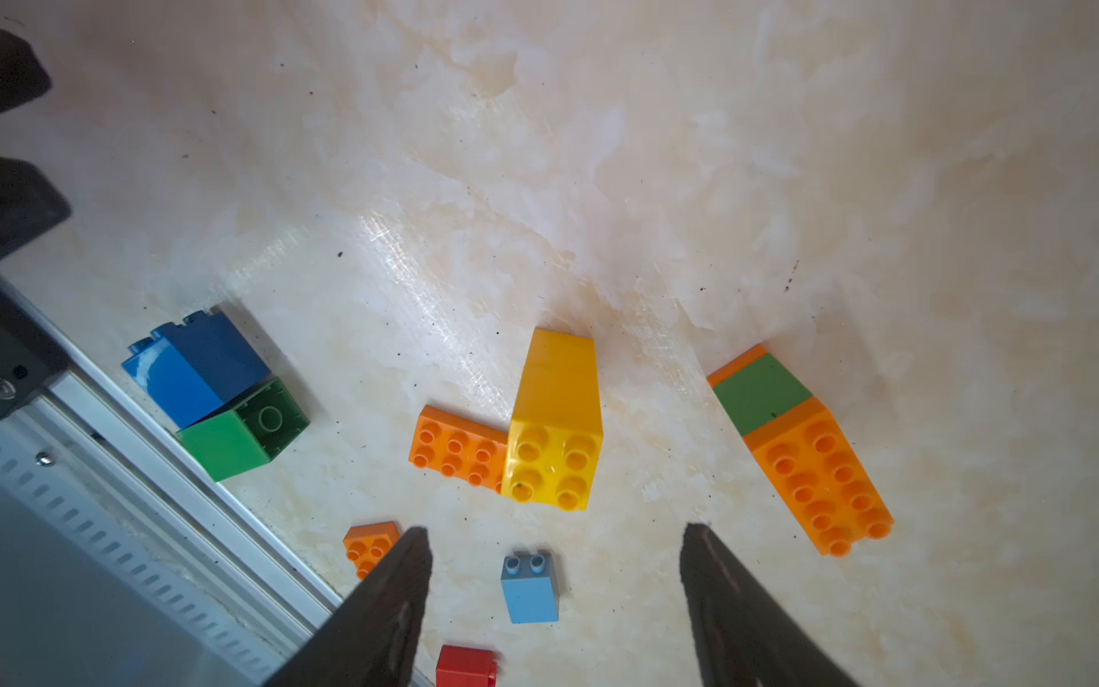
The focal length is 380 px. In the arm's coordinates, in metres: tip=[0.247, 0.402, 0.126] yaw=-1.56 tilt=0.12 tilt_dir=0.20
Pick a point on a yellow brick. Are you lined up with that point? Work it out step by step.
Yellow brick: pixel (555, 437)
Spot straight below the gripper: (556, 450)
Offset right in the image ~ 0.000 m
Offset up in the image ~ 0.004 m
Image right, in the arm's axes = (cos(yaw), sin(yaw)) = (cos(-1.56), sin(-1.56)) = (0.011, -1.000)
Image up, in the arm's axes = (-sin(yaw), cos(yaw)) = (1.000, 0.011)
Move = offset right * image right + offset up * image up = 0.000 * (0.011, -1.000) + 0.004 * (1.000, 0.011) = (0.004, 0.000) m
Target = tip + move = (0.247, 0.402) + (0.004, 0.000) = (0.251, 0.402) m
Distance to move = sqrt(0.004**2 + 0.000**2) = 0.004 m
Lined up (within 0.02 m)? 0.004 < 0.02, so yes
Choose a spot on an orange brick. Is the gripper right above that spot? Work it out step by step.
Orange brick: pixel (799, 447)
Spot straight below the gripper: (556, 450)
Offset right in the image ~ 0.094 m
Offset up in the image ~ -0.010 m
Image right, in the arm's axes = (cos(yaw), sin(yaw)) = (cos(-1.56), sin(-1.56)) = (0.011, -1.000)
Image up, in the arm's axes = (-sin(yaw), cos(yaw)) = (1.000, 0.011)
Move = offset right * image right + offset up * image up = 0.094 * (0.011, -1.000) + (-0.010) * (1.000, 0.011) = (-0.009, -0.094) m
Target = tip + move = (0.247, 0.402) + (-0.009, -0.094) = (0.238, 0.308) m
Distance to move = sqrt((-0.009)**2 + (-0.094)**2) = 0.094 m
Lined up (within 0.02 m)? 0.094 >= 0.02, so no
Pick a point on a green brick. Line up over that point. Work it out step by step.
Green brick: pixel (238, 439)
Spot straight below the gripper: (556, 450)
Offset right in the image ~ -0.161 m
Offset up in the image ~ -0.034 m (measured in the arm's xy plane; from this camera angle, the point appears above the landing spot)
Image right, in the arm's axes = (cos(yaw), sin(yaw)) = (cos(-1.56), sin(-1.56)) = (0.011, -1.000)
Image up, in the arm's axes = (-sin(yaw), cos(yaw)) = (1.000, 0.011)
Move = offset right * image right + offset up * image up = -0.161 * (0.011, -1.000) + (-0.034) * (1.000, 0.011) = (-0.036, 0.161) m
Target = tip + move = (0.247, 0.402) + (-0.036, 0.161) = (0.211, 0.563) m
Distance to move = sqrt((-0.036)**2 + 0.161**2) = 0.165 m
Lined up before moving (within 0.02 m)? 0.165 >= 0.02, so no
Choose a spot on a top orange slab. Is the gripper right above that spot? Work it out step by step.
Top orange slab: pixel (757, 351)
Spot straight below the gripper: (556, 450)
Offset right in the image ~ 0.100 m
Offset up in the image ~ 0.006 m
Image right, in the arm's axes = (cos(yaw), sin(yaw)) = (cos(-1.56), sin(-1.56)) = (0.011, -1.000)
Image up, in the arm's axes = (-sin(yaw), cos(yaw)) = (1.000, 0.011)
Move = offset right * image right + offset up * image up = 0.100 * (0.011, -1.000) + 0.006 * (1.000, 0.011) = (0.007, -0.100) m
Target = tip + move = (0.247, 0.402) + (0.007, -0.100) = (0.254, 0.302) m
Distance to move = sqrt(0.007**2 + (-0.100)**2) = 0.100 m
Lined up (within 0.02 m)? 0.100 >= 0.02, so no
